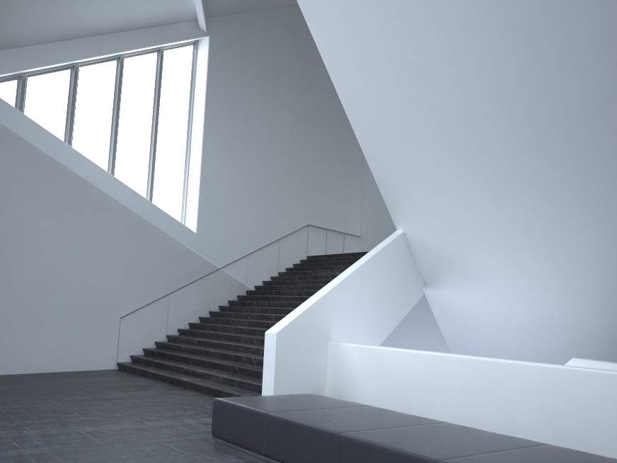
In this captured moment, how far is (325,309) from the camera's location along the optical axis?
1171 cm

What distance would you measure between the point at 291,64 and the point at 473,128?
1211 cm

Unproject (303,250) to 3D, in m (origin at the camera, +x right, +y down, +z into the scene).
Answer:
(-0.18, 0.67, 21.72)

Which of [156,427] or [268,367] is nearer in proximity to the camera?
[156,427]

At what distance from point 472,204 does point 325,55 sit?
4105 mm

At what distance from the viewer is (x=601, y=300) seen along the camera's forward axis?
38.6 ft

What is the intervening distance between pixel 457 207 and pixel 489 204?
96 cm

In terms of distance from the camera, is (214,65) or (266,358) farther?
(214,65)

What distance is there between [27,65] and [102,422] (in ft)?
29.7

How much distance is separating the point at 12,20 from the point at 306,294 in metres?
9.39

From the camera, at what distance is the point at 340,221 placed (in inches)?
930

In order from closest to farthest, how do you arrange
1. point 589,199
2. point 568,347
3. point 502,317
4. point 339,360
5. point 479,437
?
point 479,437 < point 589,199 < point 339,360 < point 568,347 < point 502,317

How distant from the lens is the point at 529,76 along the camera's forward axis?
353 inches

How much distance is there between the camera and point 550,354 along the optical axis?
14.8 m

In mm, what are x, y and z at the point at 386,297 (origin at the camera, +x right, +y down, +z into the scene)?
(1791, 1517, 14380)

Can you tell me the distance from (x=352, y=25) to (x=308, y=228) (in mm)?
11678

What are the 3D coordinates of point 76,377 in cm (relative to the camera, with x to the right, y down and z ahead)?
(-497, 313, 1338)

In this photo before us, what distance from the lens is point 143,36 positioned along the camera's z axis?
16620 millimetres

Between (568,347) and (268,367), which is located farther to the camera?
(568,347)

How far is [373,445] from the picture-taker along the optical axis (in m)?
5.18

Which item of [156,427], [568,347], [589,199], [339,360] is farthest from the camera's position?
[568,347]

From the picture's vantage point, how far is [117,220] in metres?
15.7

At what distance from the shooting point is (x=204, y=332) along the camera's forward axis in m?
15.8
